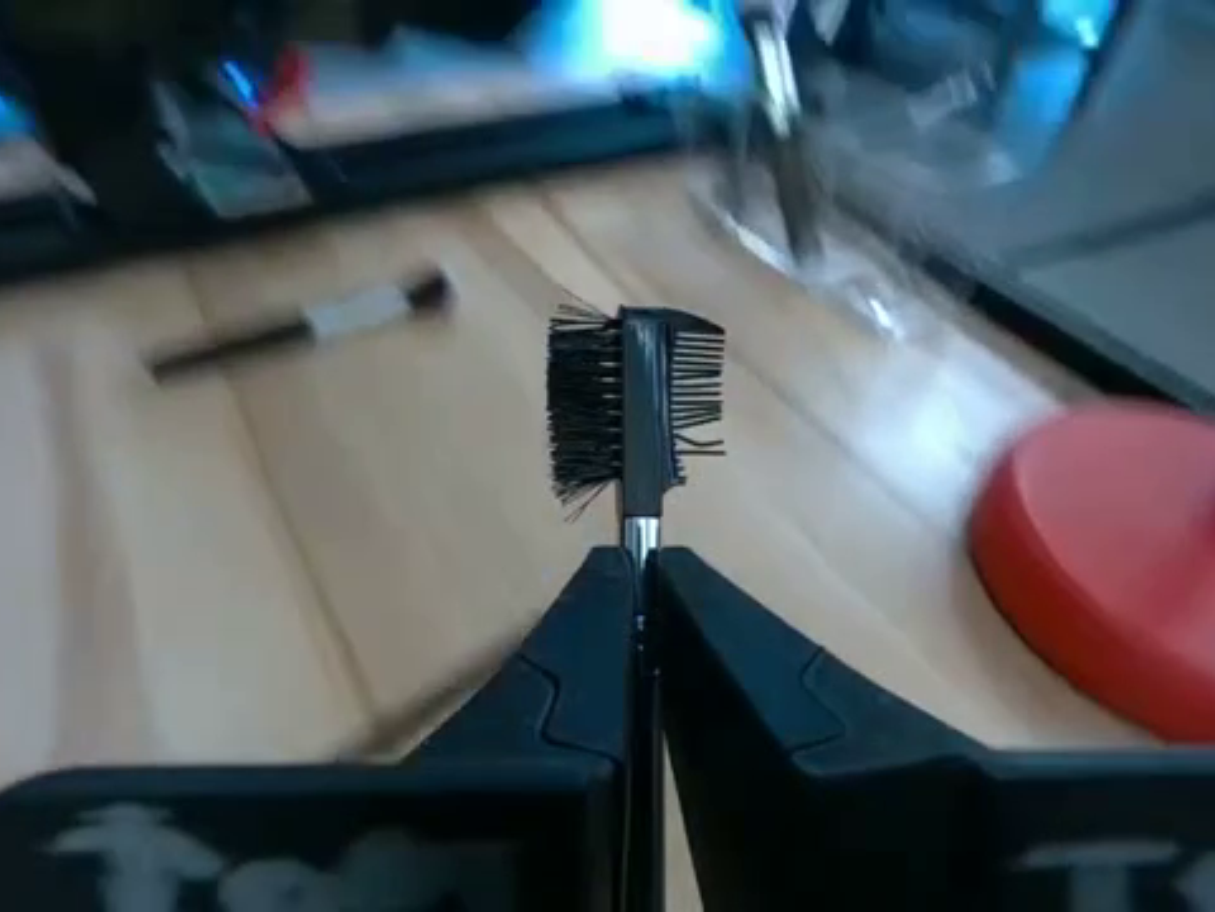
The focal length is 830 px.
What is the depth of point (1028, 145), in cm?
276.7
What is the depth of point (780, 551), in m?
0.299
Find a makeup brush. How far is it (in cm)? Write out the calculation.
Position in the image: (406, 300)
Edge pixels: (153, 376), (449, 286)
Size in the image = √((449 − 153)² + (376 − 286)²) = 309 px
True size ≈ 13.5 cm
Distance from the camera = focal length × true size / size in the image = 830 × 13.5 / 309 = 36.3 cm
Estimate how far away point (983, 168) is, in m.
0.379
